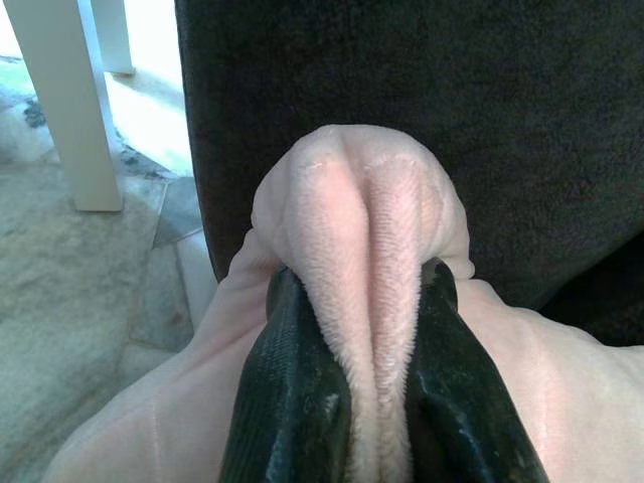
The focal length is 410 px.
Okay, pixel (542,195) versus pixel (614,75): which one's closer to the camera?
pixel (614,75)
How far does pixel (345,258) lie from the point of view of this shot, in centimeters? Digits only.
6.2
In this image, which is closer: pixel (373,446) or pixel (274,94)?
pixel (373,446)
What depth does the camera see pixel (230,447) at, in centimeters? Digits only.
5.3
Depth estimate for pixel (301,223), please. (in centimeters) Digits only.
6.5
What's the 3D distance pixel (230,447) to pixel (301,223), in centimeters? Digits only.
3.3
